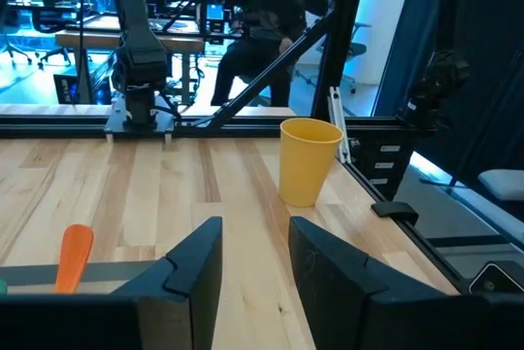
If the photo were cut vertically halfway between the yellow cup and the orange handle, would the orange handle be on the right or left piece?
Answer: Left.
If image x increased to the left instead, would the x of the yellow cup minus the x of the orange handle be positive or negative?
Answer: Negative.
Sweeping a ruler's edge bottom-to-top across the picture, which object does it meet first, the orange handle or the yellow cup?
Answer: The orange handle.
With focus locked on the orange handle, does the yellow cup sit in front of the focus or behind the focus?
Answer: Behind the focus.
